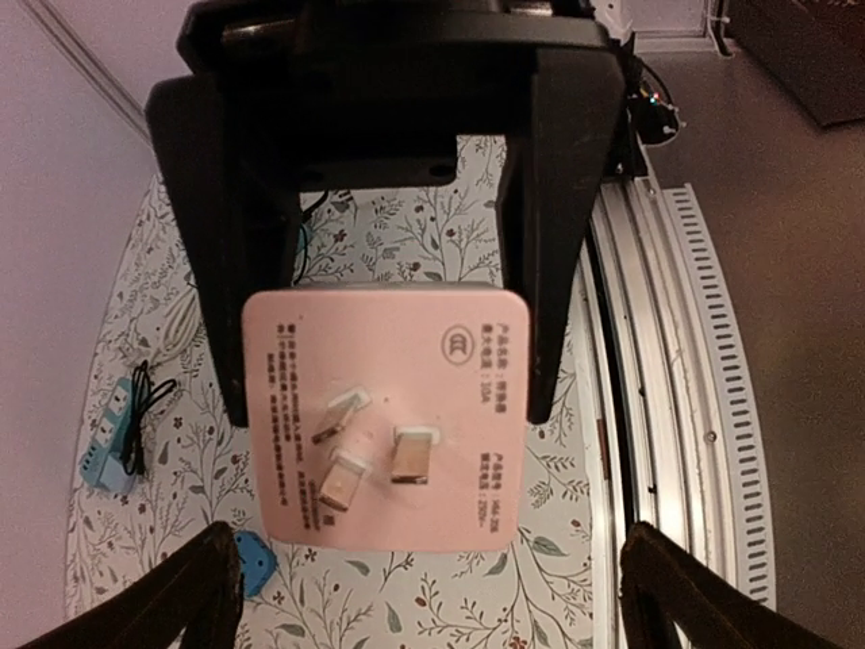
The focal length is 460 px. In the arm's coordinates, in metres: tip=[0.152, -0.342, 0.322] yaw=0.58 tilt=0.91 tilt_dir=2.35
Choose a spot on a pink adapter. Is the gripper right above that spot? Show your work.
Pink adapter: pixel (385, 392)
Spot straight below the gripper: (431, 555)
Error right in the picture ≈ -0.006 m
Error up in the picture ≈ 0.034 m
Picture right, in the arm's axes = (cos(yaw), sin(yaw)) = (cos(0.58), sin(0.58)) = (0.836, 0.548)
Picture up, in the arm's axes = (-sin(yaw), cos(yaw)) = (-0.548, 0.836)
Move = error right * picture right + error up * picture up = -0.006 * (0.836, 0.548) + 0.034 * (-0.548, 0.836) = (-0.024, 0.025) m
Goal = tip + move = (0.152, -0.342) + (-0.024, 0.025) = (0.128, -0.317) m
Length of the move = sqrt((-0.024)^2 + 0.025^2) = 0.035 m
Lined up (within 0.02 m)? 0.035 >= 0.02, so no
